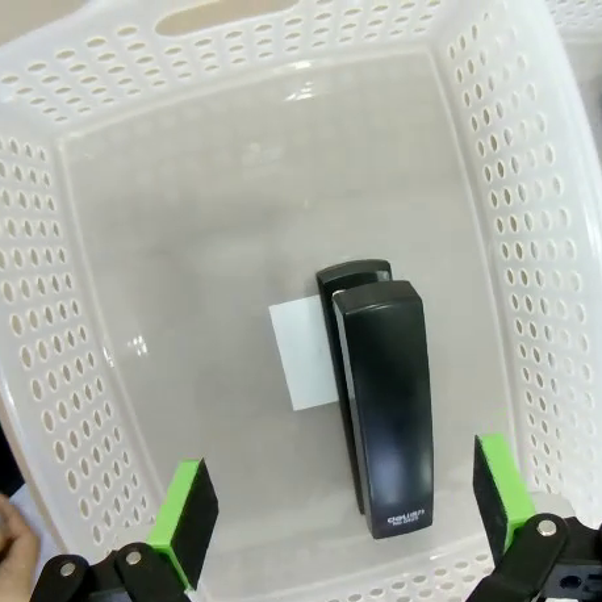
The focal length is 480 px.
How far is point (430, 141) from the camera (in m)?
0.206
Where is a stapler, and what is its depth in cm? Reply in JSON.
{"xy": [375, 396], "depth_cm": 16.3}
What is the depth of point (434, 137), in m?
0.205
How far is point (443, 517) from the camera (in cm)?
23.3
